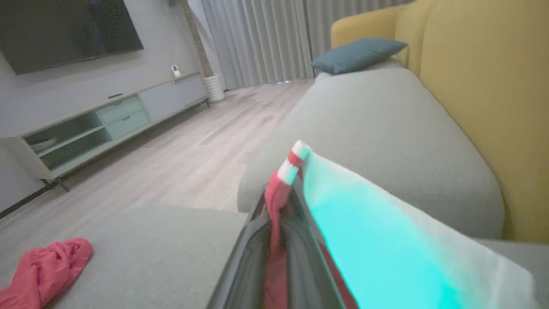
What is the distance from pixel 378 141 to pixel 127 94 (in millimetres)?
2272

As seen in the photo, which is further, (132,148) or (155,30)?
(155,30)

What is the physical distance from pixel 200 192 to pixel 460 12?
50.45 inches

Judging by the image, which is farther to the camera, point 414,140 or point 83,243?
point 414,140

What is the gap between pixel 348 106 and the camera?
2.388 ft

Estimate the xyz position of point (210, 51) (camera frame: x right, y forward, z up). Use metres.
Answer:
(-1.071, 3.479, 2.005)

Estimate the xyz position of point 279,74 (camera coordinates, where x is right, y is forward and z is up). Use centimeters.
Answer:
(6.9, 349.6, 162.4)

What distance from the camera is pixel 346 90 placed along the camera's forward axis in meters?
0.917

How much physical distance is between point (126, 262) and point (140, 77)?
276.1 centimetres

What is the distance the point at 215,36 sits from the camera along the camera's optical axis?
3.526 m

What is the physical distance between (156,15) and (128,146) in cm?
173.9

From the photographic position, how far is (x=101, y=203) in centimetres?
131.6

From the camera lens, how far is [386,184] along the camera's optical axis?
398mm

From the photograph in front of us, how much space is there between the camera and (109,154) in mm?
2154

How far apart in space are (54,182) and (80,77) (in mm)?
973

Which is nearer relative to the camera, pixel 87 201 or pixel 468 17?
pixel 468 17

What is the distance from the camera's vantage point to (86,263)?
344 millimetres

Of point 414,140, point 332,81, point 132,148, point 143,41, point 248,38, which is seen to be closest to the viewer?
point 414,140

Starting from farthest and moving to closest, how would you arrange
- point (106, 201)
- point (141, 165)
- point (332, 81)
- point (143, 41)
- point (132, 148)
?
point (143, 41) > point (132, 148) > point (141, 165) > point (106, 201) > point (332, 81)

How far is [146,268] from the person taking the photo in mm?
306

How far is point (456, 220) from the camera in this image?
359 millimetres

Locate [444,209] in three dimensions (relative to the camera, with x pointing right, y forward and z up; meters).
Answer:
(0.296, 0.362, -0.066)

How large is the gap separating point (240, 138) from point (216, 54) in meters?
2.763
